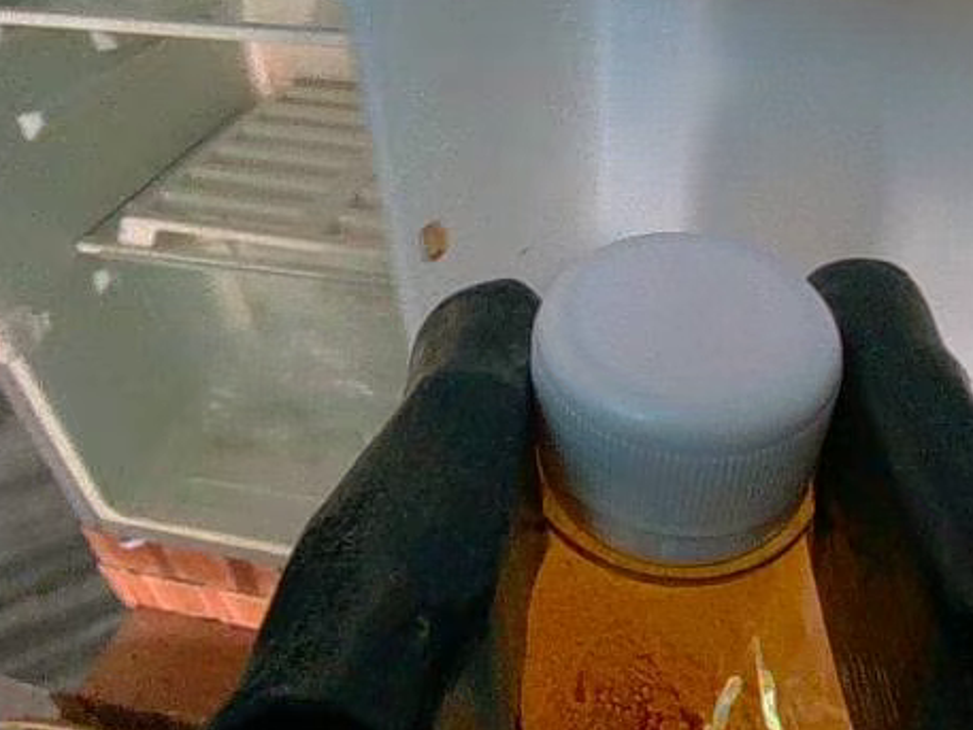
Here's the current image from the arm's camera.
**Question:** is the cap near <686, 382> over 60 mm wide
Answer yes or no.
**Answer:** no

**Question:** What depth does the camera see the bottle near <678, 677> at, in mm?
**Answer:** 90 mm

